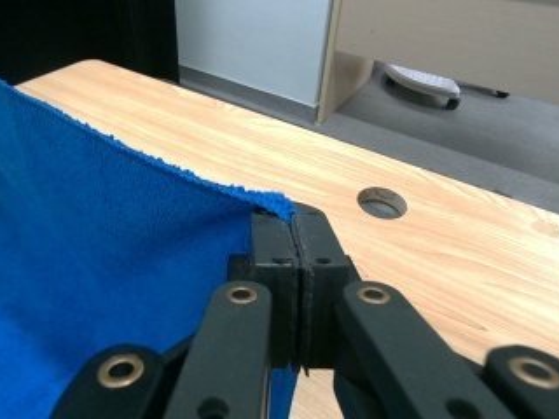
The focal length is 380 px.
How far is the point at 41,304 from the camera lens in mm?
241

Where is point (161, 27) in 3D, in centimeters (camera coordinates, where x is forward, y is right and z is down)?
(155.7, -49.7, -76.9)

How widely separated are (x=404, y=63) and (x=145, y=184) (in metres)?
1.465

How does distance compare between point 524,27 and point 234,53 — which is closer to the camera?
point 524,27

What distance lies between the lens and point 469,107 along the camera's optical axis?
1.861 meters

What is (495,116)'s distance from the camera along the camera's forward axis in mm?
1807

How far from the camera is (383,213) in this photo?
0.385 metres

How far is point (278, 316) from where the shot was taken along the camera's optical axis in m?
0.078

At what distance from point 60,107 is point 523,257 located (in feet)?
1.878

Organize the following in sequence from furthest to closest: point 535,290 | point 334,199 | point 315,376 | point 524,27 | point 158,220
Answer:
point 524,27 > point 334,199 > point 535,290 > point 315,376 > point 158,220

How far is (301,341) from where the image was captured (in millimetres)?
81

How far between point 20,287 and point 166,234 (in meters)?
0.197

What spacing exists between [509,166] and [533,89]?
35.1 centimetres

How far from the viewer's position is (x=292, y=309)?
78 millimetres

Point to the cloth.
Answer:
[72,262]

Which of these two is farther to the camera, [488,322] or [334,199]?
[334,199]

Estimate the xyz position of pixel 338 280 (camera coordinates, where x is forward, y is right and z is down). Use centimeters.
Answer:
(7.7, 1.2, 1.4)

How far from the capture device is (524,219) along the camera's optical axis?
1.289 ft
